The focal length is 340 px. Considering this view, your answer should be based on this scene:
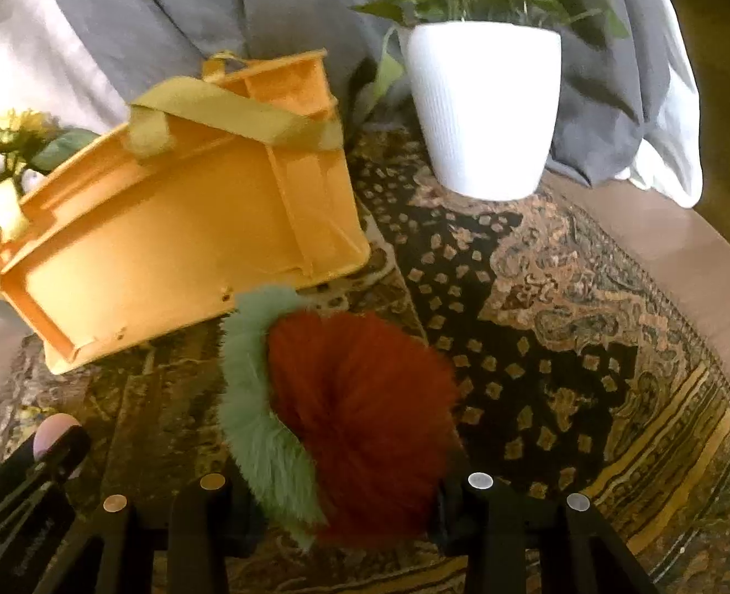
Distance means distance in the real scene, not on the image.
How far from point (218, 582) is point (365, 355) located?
6.4cm

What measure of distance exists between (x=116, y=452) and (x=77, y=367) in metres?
0.098

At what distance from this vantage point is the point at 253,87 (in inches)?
5.02

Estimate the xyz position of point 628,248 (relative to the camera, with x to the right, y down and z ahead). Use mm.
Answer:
(212, -44, 212)

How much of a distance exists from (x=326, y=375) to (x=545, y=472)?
0.111 meters

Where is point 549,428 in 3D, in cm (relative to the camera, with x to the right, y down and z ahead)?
(8.7, 5.9, 13.3)

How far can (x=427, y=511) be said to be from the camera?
7.1 cm

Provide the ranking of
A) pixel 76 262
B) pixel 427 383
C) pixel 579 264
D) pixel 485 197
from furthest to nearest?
pixel 485 197, pixel 579 264, pixel 76 262, pixel 427 383

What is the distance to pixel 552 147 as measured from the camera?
0.307 metres

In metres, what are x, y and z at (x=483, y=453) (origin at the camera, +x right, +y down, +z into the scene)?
(0.053, 0.067, 0.132)

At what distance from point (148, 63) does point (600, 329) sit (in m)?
0.483

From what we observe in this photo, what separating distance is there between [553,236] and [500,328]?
0.108 meters

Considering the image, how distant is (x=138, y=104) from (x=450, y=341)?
20.0 cm

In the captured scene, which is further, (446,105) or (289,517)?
(446,105)

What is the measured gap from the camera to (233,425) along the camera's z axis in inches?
3.02

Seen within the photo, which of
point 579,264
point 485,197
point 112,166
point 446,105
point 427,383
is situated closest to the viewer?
point 427,383

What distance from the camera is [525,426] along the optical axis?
5.40 inches

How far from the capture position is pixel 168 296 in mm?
205

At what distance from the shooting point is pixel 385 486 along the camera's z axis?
0.071 m

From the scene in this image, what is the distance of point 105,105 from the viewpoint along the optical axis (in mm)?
309

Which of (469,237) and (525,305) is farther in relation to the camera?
(469,237)

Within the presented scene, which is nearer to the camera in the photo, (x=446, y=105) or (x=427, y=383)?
(x=427, y=383)

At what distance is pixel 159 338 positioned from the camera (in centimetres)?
21.9
